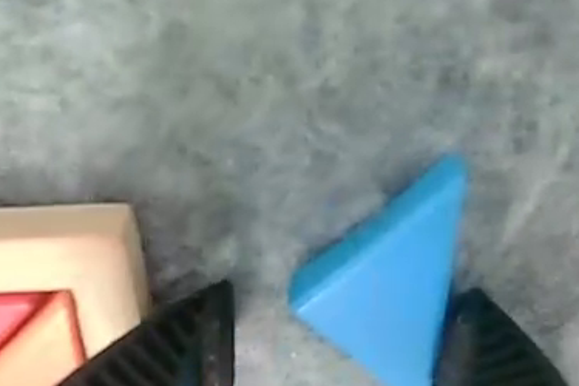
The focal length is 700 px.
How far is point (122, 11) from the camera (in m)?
0.10
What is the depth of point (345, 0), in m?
0.10
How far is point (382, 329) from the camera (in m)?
0.12
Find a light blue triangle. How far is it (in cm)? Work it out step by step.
Pixel: (372, 294)
Endpoints: (313, 259), (450, 284)
Apparent span = √((450 − 313)² + (284 − 259)²) = 139 px
Real span ≈ 2.2 cm
Distance = focal length × real span ÷ apparent span = 700 × 2.2 ÷ 139 = 11.1 cm
